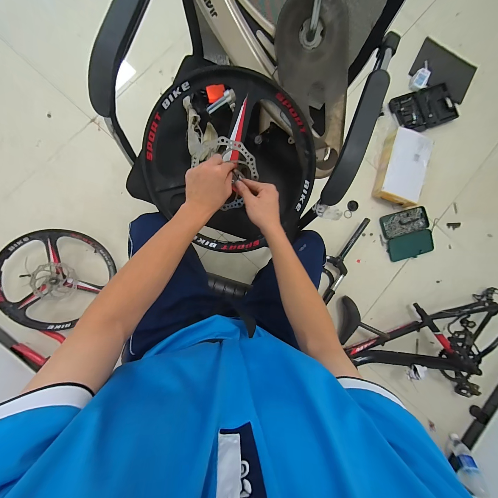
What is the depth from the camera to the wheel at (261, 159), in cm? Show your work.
Edges: (226, 65), (226, 252)
True size parallel to the image plane ≈ 46.6 cm
Size in the image = 252 - 65 = 187 px
Focal length ≈ 220 px
Depth = focal length * true size / size in the image = 220 * 46.6 / 187 = 54.8 cm
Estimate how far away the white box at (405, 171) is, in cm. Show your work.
Edges: (412, 130), (393, 203)
True size parallel to the image plane ≈ 37.1 cm
Size in the image = sqrt((412 - 393)^2 + (203 - 130)^2) = 75 px
Depth = focal length * true size / size in the image = 220 * 37.1 / 75 = 108.8 cm
